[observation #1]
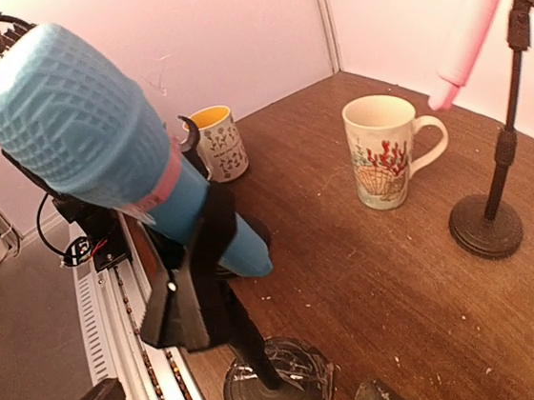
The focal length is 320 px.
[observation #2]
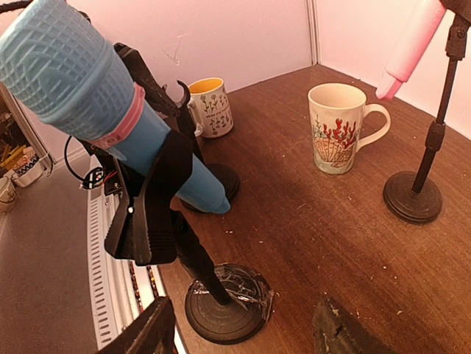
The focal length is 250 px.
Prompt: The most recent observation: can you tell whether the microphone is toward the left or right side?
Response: Right.

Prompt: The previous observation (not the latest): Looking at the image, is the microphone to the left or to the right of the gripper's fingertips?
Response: Left.

